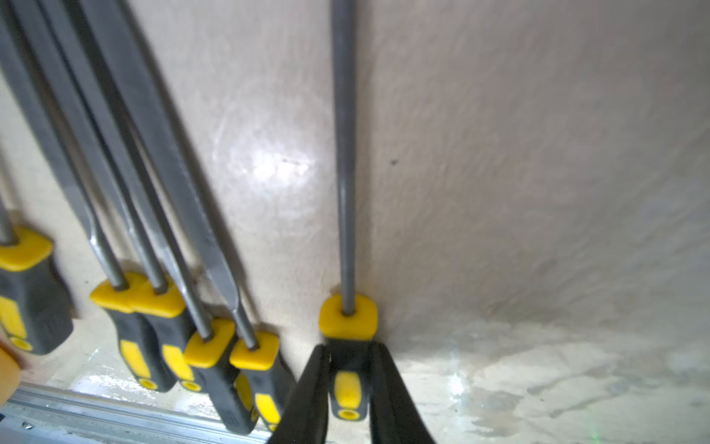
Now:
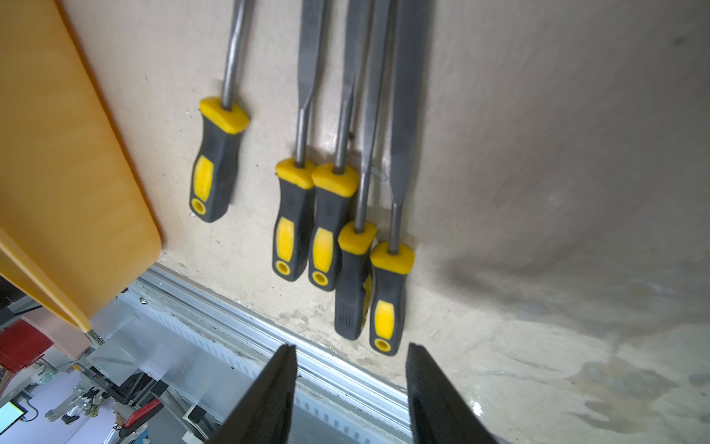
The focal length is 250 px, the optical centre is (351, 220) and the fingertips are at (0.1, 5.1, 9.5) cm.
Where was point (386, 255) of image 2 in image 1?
[246, 353]
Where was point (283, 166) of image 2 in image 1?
[98, 294]
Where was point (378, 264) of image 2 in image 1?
[239, 365]
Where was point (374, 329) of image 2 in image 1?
[264, 417]
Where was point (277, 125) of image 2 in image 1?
[85, 245]
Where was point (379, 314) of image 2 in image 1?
[261, 405]
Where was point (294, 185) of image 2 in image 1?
[117, 311]
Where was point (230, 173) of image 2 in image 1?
[48, 301]
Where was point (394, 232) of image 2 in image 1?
[245, 331]
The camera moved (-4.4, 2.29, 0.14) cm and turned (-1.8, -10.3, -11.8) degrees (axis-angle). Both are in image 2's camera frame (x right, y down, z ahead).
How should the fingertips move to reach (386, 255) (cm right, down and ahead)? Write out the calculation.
In image 1: (246, 353)
Lens distortion: small
Corrected for the turn = (246, 353) rotated by (1.8, 10.3, 11.8) degrees = (275, 317)
Parallax in x = 275 − 386 = -111 px
Pixels from centre = 275 − 351 = -76 px
Depth = (focal length × move right − pixels from centre × move ahead) ÷ parallax = (250 × (-4.4) − (-76) × 0.14) ÷ (-111) = (-1100 − (-10.64)) ÷ (-111) = -1089.36 ÷ (-111) = 9.8 cm
Right of the camera = (x − centre x) × depth ÷ focal length = (386 − 351) × 9.8 ÷ 250 = 1.4 cm
Down from the camera = (y − centre y) × depth ÷ focal length = (255 − 220) × 9.8 ÷ 250 = 1.4 cm
Offset = (right, down, depth) − fingertips = (1.4, 1.4, 9.8) − (0.1, 5.1, 9.5) = (1.3, -3.7, 0.3) cm
Would the fingertips close on that exact spot? no
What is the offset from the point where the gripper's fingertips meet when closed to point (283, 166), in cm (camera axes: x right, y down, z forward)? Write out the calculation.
In image 1: (98, 294)
Lens distortion: small
Corrected for the turn = (98, 294) rotated by (1.8, 10.3, 11.8) degrees = (169, 235)
Parallax in x = 169 − 283 = -114 px
Pixels from centre = 169 − 351 = -182 px
Depth = (focal length × move right − pixels from centre × move ahead) ÷ parallax = (250 × (-4.4) − (-182) × 0.14) ÷ (-114) = (-1100 − (-25.48)) ÷ (-114) = -1074.52 ÷ (-114) = 9.4 cm
Right of the camera = (x − centre x) × depth ÷ focal length = (283 − 351) × 9.4 ÷ 250 = -2.6 cm
Down from the camera = (y − centre y) × depth ÷ focal length = (166 − 220) × 9.4 ÷ 250 = -2.0 cm
Offset = (right, down, depth) − fingertips = (-2.6, -2.0, 9.4) − (0.1, 5.1, 9.5) = (-2.7, -7.1, -0.1) cm
Would the fingertips close on that exact spot? no
